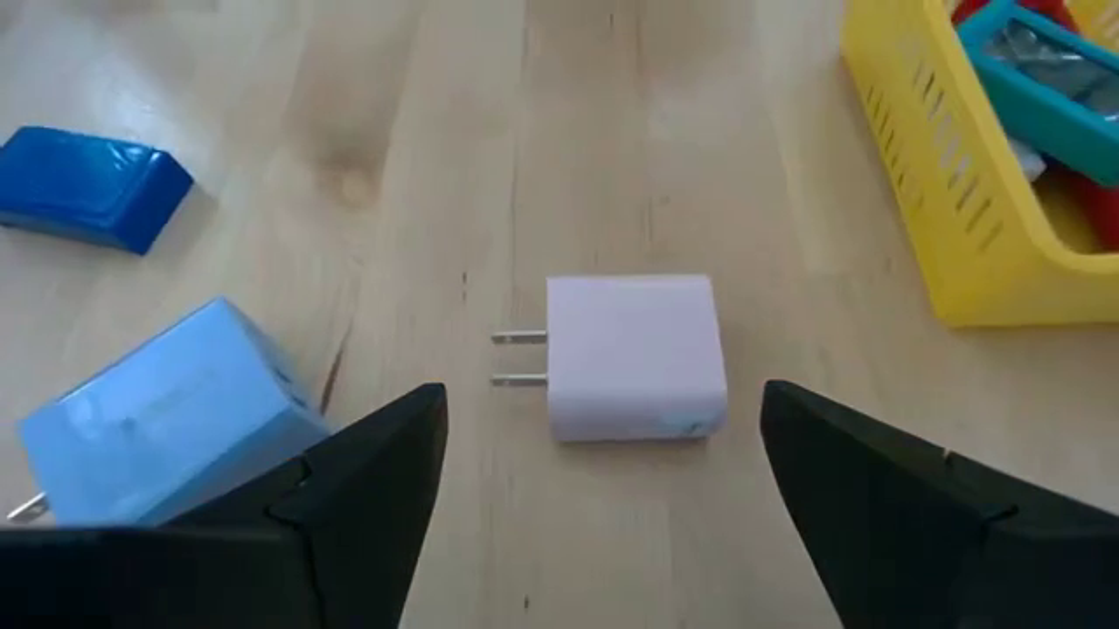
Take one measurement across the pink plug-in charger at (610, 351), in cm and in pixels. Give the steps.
Real span ≈ 4.1 cm
Edges: (610, 276), (610, 439)
Apparent span = 439 − 276 = 163 px
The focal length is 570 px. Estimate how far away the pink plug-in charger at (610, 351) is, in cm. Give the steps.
Distance = focal length × real span / apparent span = 570 × 4.1 / 163 = 14.3 cm
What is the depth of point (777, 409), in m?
0.10
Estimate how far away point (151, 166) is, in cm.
18.8
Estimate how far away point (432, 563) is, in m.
0.14
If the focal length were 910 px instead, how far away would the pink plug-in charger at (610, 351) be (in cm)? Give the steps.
Distance = focal length × real span / apparent span = 910 × 4.1 / 163 = 22.9 cm
